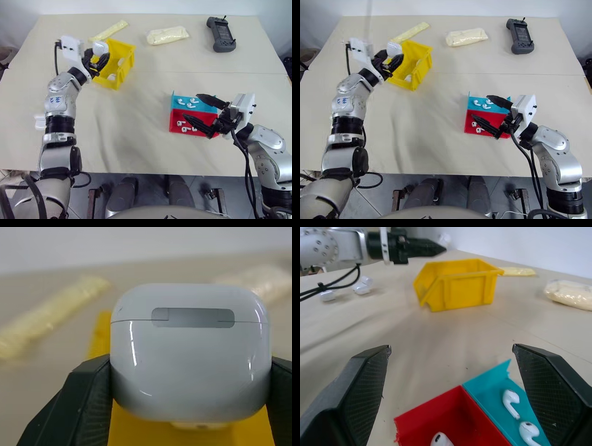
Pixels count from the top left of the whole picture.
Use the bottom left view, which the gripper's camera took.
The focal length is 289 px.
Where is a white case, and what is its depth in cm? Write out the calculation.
Position in the image: (191, 352)
Opposite edges: (109, 354), (271, 354)
Size in pixels = 271 − 109 = 162 px
Actual size ≈ 5.0 cm
Depth = focal length × actual size ÷ size in pixels = 289 × 5.0 ÷ 162 = 8.9 cm
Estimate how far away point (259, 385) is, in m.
0.09
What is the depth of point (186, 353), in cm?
8.6
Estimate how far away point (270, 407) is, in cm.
9.2
